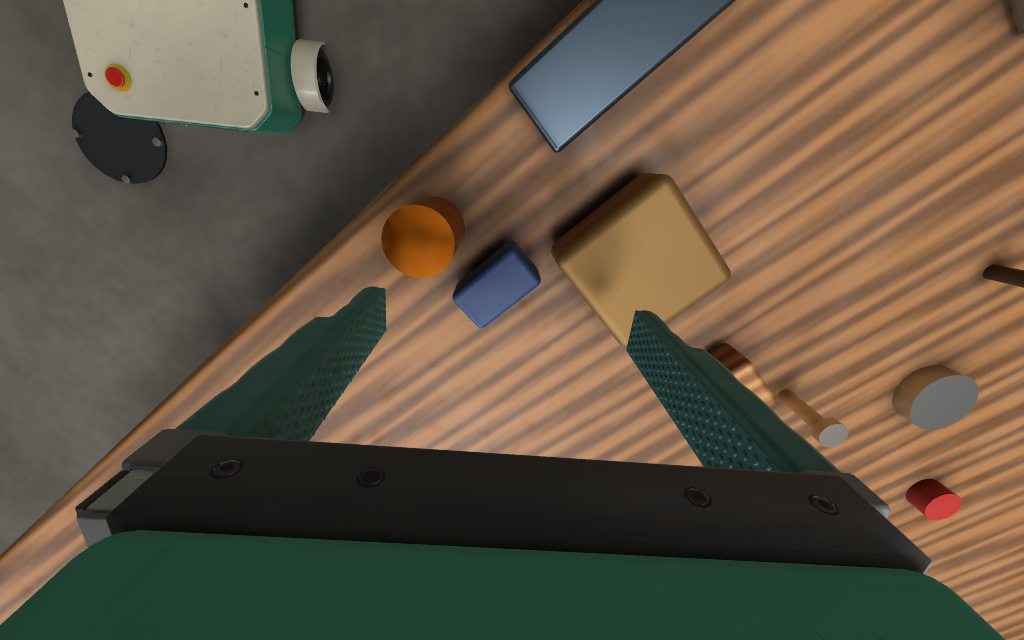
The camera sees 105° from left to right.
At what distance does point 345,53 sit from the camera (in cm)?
95.0

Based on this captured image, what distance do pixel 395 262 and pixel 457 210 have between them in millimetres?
71

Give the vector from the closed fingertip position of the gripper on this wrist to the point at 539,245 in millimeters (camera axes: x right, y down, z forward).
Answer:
(22, -58, 97)

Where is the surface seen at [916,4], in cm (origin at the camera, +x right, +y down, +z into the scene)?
(25.8, -20.2, 25.2)

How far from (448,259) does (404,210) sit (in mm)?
38

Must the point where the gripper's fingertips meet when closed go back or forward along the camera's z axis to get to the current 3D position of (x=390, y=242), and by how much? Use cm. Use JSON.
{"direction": "forward", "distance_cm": 3.0}

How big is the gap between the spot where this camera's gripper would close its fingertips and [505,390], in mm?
157

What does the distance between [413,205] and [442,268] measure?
1.59 inches

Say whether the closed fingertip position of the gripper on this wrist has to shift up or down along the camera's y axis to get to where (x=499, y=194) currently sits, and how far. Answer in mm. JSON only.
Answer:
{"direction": "up", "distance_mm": 93}

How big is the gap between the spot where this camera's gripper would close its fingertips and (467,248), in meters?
0.117

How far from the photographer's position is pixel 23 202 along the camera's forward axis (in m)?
1.063

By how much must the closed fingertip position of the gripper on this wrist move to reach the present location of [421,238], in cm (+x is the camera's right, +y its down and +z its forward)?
(-5.4, -4.9, 2.9)

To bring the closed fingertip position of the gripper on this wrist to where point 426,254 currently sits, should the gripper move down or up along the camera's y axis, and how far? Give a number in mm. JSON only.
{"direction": "up", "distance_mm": 40}

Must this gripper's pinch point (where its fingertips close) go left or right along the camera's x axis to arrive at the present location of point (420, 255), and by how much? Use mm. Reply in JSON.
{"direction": "left", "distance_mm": 55}

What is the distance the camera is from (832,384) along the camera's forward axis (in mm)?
355

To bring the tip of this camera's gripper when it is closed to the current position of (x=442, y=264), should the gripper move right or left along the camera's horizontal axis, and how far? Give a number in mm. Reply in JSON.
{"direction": "left", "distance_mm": 42}

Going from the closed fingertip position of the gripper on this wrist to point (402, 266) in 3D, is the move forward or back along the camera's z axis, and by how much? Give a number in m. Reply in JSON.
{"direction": "forward", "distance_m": 0.035}

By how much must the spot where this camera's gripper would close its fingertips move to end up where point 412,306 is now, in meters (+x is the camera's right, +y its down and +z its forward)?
(-0.080, -0.011, 0.114)

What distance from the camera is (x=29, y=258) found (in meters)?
1.118

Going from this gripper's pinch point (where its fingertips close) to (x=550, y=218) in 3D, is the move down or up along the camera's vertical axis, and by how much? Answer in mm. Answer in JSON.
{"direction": "up", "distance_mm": 77}
